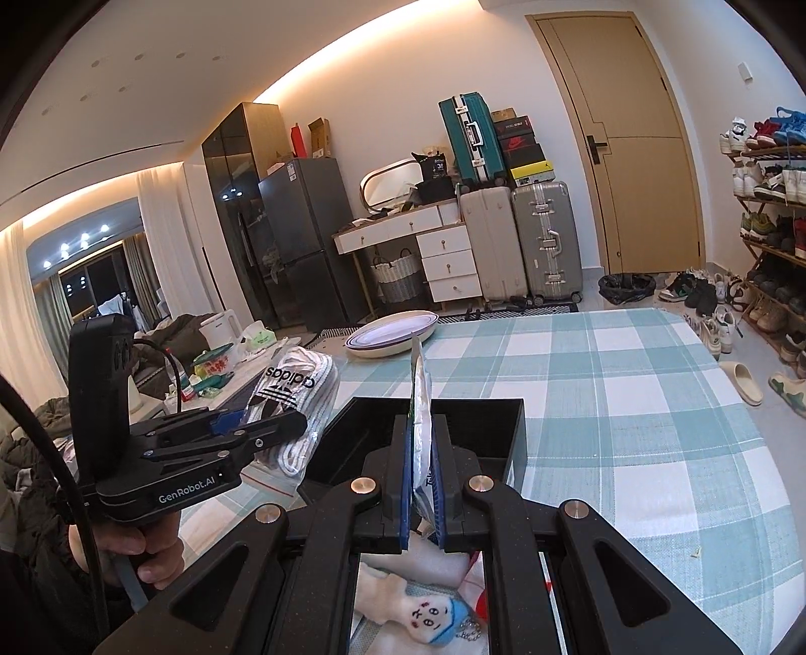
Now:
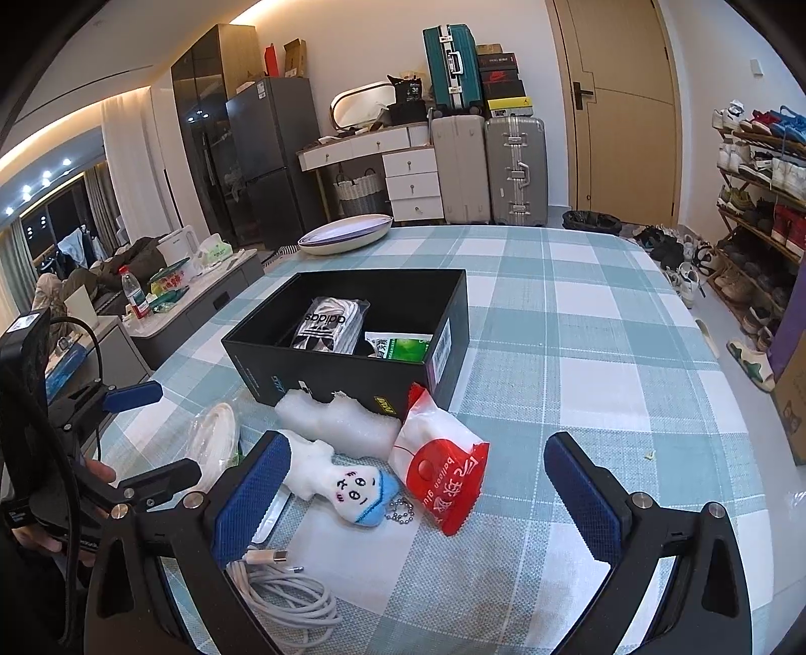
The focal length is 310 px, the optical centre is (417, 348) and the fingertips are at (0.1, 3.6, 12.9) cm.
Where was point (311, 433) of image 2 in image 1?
[383, 565]
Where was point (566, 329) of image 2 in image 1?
[618, 433]
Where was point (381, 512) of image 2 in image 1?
[452, 633]
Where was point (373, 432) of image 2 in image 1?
[443, 567]
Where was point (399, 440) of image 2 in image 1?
[470, 576]
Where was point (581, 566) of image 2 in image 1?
out of view
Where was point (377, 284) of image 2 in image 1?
[438, 414]
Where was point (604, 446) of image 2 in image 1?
[654, 552]
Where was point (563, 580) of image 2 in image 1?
out of view
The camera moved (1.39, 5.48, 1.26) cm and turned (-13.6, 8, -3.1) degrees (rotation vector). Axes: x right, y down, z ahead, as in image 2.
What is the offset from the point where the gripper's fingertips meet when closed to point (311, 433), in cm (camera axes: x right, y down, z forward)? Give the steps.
Same point in image 1: (383, 565)
Lens distortion: too large to triangulate
Depth by eye ≈ 21.7 cm
Right of the camera ≈ -8.0 cm
Down from the camera ≈ 6.3 cm
Offset = (right, down, depth) − fingertips = (-8.0, 6.3, 21.7) − (0.1, 3.6, 12.9) = (-8.1, 2.7, 8.8) cm
Between the fingers? no
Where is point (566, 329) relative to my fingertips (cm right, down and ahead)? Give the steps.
Same point in image 1: (618, 433)
Lens distortion: too large to triangulate
Depth by eye ≈ 31.4 cm
Right of the camera ≈ 16.4 cm
Down from the camera ≈ -2.1 cm
Offset = (right, down, depth) − fingertips = (16.4, -2.1, 31.4) − (0.1, 3.6, 12.9) = (16.3, -5.7, 18.5) cm
Between the fingers? no
